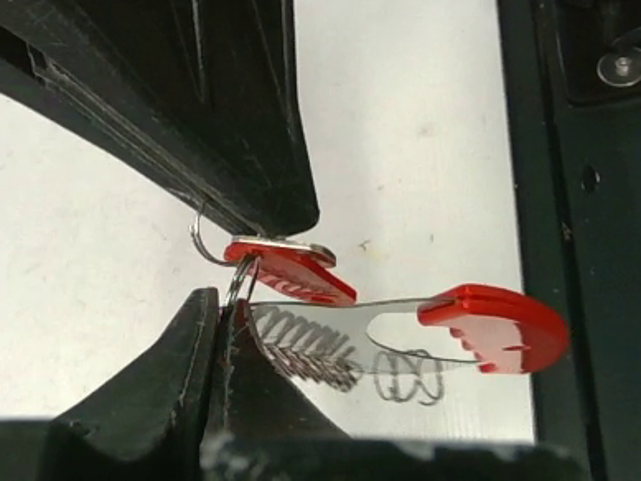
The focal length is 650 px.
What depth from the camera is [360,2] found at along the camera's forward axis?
570 millimetres

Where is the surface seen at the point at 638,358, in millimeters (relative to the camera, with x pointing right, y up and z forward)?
(183, -68, 399)

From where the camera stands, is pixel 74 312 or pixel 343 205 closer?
pixel 343 205

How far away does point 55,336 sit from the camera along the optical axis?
1.890ft

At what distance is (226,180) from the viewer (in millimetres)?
139

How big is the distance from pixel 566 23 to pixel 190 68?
42.0 centimetres

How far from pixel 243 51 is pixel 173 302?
1.389 ft

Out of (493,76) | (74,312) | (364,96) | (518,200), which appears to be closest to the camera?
(518,200)

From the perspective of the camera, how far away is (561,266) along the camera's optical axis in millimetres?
434

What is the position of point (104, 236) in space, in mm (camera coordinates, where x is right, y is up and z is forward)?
(-204, 4, 595)

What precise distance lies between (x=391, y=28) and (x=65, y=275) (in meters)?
0.372

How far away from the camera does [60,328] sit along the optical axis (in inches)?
22.76

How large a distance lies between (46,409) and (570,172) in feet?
1.521

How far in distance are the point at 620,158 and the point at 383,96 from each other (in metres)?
0.178

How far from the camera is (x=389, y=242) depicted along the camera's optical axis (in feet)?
1.583

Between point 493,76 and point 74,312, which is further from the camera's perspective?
point 74,312

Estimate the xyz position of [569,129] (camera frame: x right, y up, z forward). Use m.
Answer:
(0.168, 0.076, 0.463)

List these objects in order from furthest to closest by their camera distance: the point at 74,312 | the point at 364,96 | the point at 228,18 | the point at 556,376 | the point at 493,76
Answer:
the point at 74,312 > the point at 364,96 > the point at 493,76 > the point at 556,376 > the point at 228,18

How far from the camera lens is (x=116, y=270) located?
0.575 metres

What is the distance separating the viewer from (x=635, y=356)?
40.0 centimetres

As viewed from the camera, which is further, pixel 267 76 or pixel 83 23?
pixel 267 76

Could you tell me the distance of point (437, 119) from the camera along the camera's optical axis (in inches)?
19.79

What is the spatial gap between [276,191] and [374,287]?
33.6 centimetres
